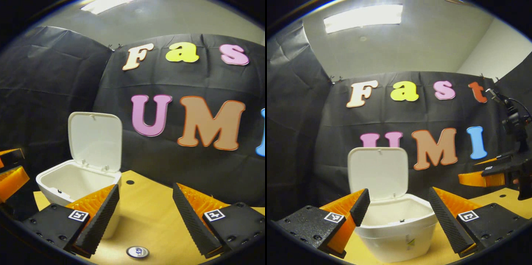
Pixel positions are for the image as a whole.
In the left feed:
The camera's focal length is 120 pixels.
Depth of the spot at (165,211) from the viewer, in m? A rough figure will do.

0.45 m

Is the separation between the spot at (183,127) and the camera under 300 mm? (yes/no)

No

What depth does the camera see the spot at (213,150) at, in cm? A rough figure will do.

57 cm

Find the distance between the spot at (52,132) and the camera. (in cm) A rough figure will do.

89 cm

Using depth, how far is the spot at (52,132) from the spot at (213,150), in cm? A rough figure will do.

121 cm

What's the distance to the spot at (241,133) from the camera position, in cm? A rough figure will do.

47 cm

